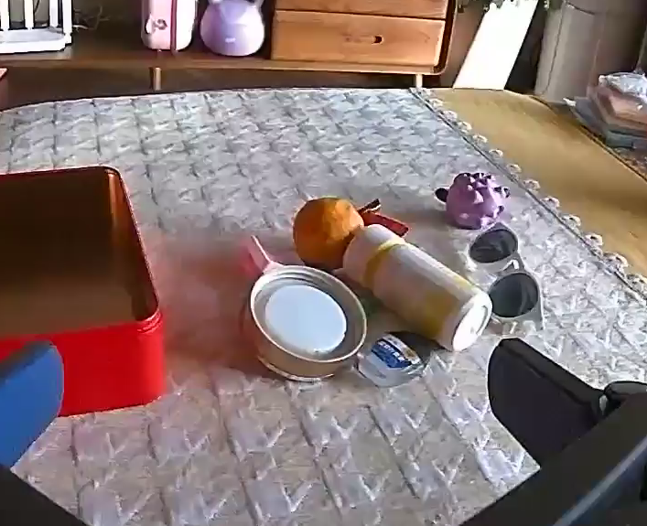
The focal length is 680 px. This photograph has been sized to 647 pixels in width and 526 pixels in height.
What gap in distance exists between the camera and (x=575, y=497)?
0.241 ft

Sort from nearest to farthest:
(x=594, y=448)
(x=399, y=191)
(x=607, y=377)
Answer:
(x=594, y=448), (x=607, y=377), (x=399, y=191)

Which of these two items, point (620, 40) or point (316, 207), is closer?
point (316, 207)

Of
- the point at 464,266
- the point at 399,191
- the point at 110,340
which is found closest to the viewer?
the point at 110,340

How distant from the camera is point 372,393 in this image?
422 millimetres

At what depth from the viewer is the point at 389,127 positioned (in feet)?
2.485

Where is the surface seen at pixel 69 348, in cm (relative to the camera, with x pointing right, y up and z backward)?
(-13.2, -4.7, -34.3)

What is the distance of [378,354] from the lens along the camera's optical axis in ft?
1.407

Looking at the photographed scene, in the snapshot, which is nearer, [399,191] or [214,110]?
[399,191]

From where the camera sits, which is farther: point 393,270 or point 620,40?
point 620,40

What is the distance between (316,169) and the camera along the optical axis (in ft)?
2.164

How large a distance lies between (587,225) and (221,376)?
1.300 feet

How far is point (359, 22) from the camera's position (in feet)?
5.998

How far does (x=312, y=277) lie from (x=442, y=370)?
10.6 centimetres

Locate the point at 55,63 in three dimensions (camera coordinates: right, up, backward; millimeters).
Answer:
(-751, 550, -1763)

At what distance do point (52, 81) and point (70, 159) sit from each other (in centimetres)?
154.3

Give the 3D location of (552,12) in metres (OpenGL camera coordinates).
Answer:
(0.748, 0.785, -2.016)

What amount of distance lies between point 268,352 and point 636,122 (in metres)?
0.625

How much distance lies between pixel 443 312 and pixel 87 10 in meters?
1.883

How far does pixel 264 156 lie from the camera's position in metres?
0.667

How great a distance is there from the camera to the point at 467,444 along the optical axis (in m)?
0.395

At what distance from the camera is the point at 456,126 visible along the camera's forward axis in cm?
78.4

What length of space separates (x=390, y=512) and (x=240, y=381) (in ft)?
0.412
